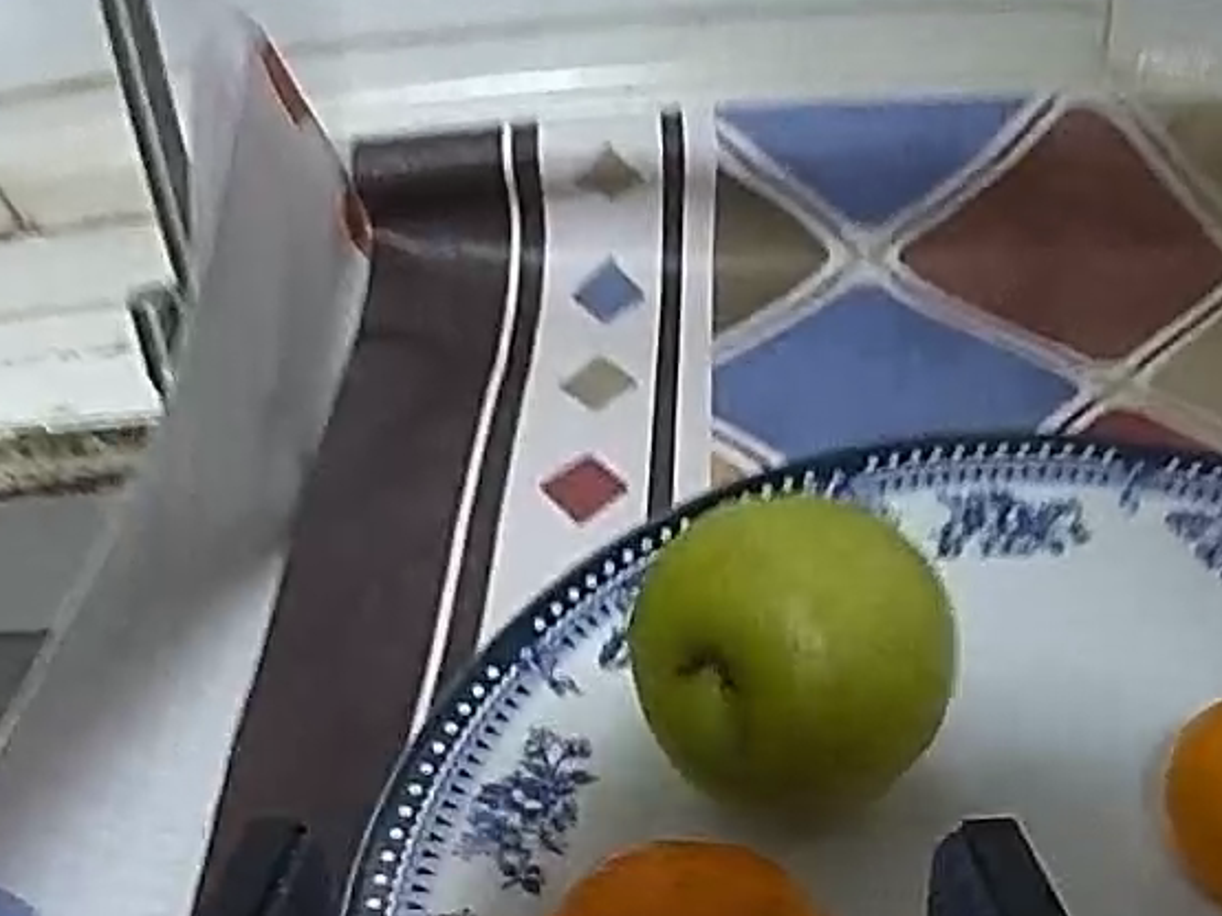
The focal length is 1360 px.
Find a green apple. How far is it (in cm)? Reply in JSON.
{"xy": [798, 652], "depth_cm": 18.5}
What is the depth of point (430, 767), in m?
0.21
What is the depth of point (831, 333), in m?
0.32
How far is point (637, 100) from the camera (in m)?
0.32
